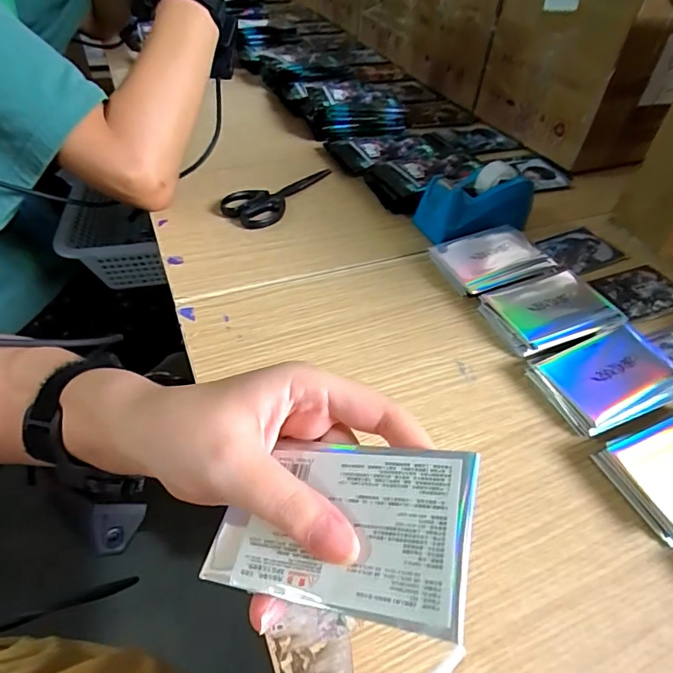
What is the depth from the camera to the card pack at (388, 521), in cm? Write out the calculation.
Opposite edges: (206, 556), (469, 556)
Real span across the line of sight ≈ 9.5 cm
Span in pixels = 469 - 206 = 263 px
Focal length ≈ 470 px
Depth = focal length × real span / span in pixels = 470 × 9.5 / 263 = 17.0 cm
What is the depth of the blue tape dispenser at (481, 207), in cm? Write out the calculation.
Opposite edges: (413, 215), (534, 195)
Real span across the line of sight ≈ 12.1 cm
Span in pixels = √((534 - 413)² + (215 - 195)²) = 123 px
Depth = focal length × real span / span in pixels = 470 × 12.1 / 123 = 46.2 cm
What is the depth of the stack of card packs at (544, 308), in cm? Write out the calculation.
Opposite edges: (479, 298), (626, 320)
Real span across the line of sight ≈ 12.3 cm
Span in pixels = √((626 - 479)² + (320 - 298)²) = 149 px
Depth = focal length × real span / span in pixels = 470 × 12.3 / 149 = 38.8 cm
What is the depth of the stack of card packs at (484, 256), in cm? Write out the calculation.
Opposite edges: (429, 250), (556, 264)
Real span across the line of sight ≈ 11.9 cm
Span in pixels = √((556 - 429)² + (264 - 250)²) = 128 px
Depth = focal length × real span / span in pixels = 470 × 11.9 / 128 = 43.7 cm
